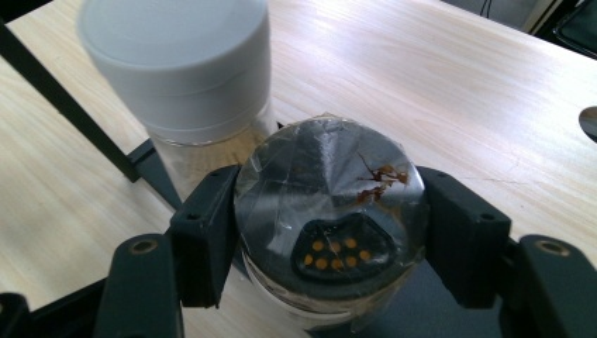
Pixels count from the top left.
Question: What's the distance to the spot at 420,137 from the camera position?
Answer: Roughly 26.8 cm

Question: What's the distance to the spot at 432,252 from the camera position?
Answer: Roughly 8.8 cm

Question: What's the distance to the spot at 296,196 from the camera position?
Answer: Roughly 8.4 cm

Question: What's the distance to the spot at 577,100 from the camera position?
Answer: Roughly 28.8 cm

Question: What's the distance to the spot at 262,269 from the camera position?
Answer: Roughly 7.8 cm

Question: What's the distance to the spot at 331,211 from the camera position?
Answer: Roughly 8.1 cm

